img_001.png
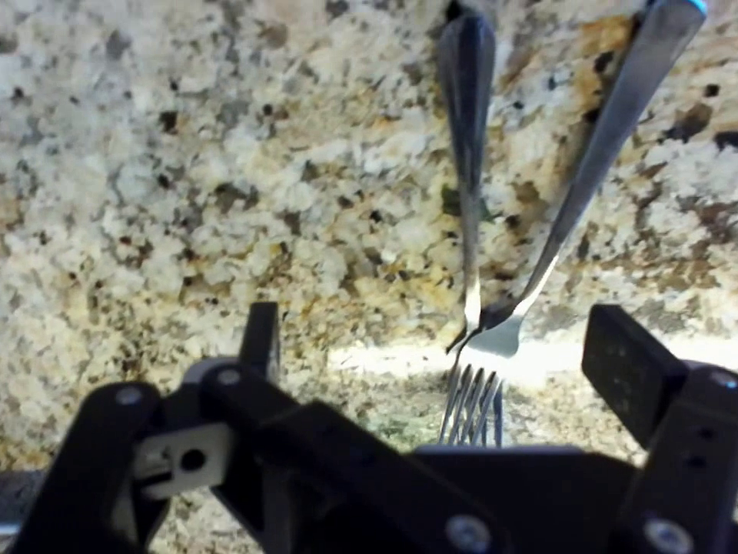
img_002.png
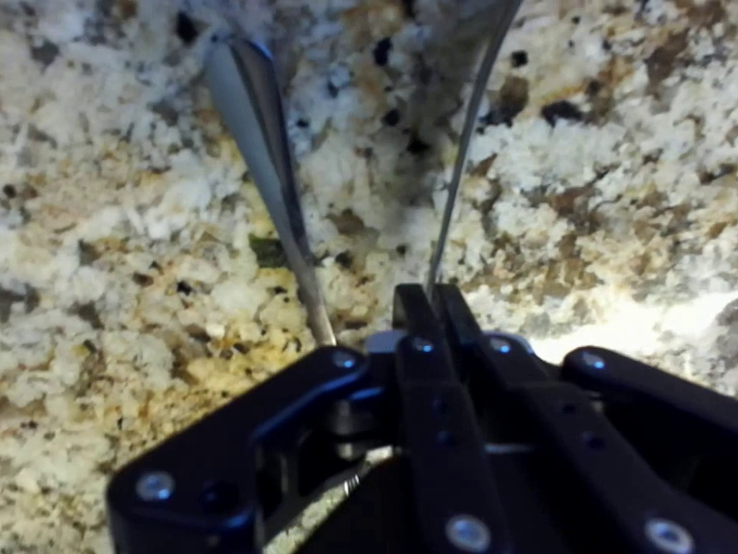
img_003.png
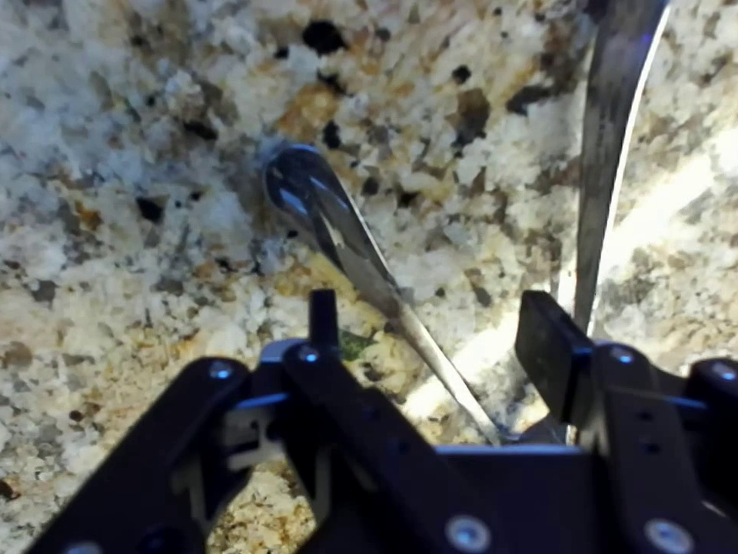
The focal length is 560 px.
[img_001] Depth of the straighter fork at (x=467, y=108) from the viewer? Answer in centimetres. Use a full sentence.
The camera depth at the straighter fork at (x=467, y=108) is 22.7 centimetres.
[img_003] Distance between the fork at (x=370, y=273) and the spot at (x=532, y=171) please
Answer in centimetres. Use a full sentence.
The fork at (x=370, y=273) and the spot at (x=532, y=171) sit about 5.9 centimetres from each other.
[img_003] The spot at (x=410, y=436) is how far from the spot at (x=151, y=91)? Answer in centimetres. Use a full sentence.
distance from the spot at (x=151, y=91) to the spot at (x=410, y=436) is roughly 11.9 centimetres
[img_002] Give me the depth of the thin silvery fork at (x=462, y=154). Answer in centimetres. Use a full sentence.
From the lens, the thin silvery fork at (x=462, y=154) is about 18.3 centimetres away.
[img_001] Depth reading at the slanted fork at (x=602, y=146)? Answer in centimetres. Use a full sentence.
From the lens, the slanted fork at (x=602, y=146) is about 23.0 centimetres away.
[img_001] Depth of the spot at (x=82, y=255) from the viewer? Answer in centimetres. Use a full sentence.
The spot at (x=82, y=255) appears at a camera distance of 28.2 centimetres.
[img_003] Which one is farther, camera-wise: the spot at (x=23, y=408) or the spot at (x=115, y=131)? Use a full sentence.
For the spot at (x=23, y=408) versus the spot at (x=115, y=131), the deeper object is the spot at (x=23, y=408).
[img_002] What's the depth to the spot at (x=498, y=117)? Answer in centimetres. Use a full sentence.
Seen from the camera, the spot at (x=498, y=117) lies at a depth of 17.8 centimetres.
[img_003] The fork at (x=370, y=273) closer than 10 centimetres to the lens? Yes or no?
No.
